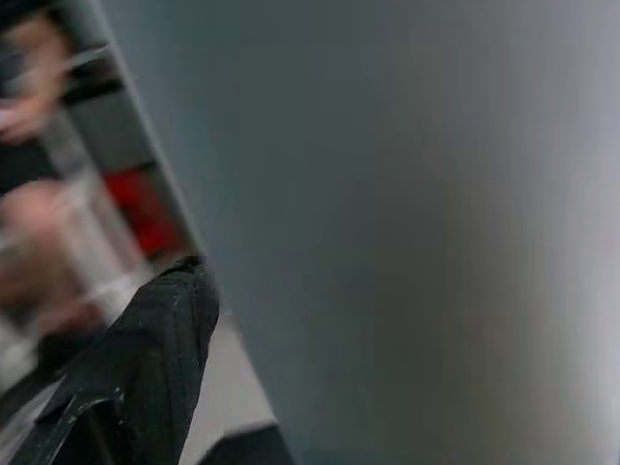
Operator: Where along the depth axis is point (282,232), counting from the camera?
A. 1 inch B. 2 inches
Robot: B.
